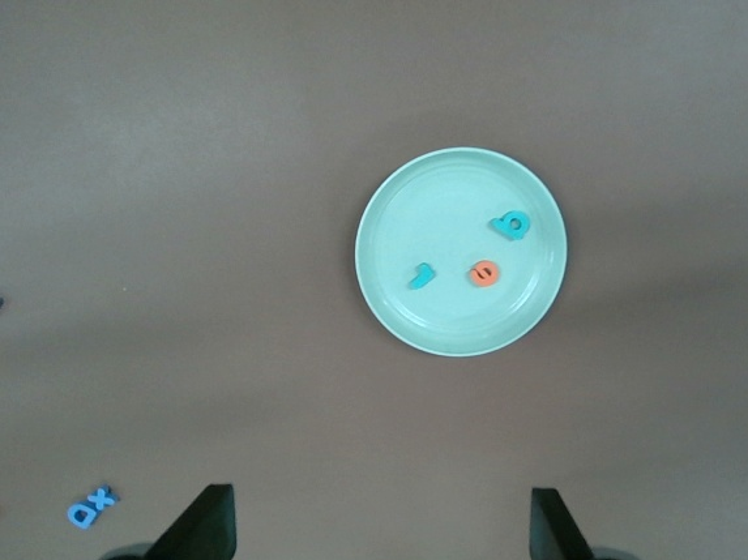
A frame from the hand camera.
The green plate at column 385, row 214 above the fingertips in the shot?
Yes.
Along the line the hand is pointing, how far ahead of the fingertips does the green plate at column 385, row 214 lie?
Approx. 33.0 centimetres.
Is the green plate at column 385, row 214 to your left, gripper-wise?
Yes.
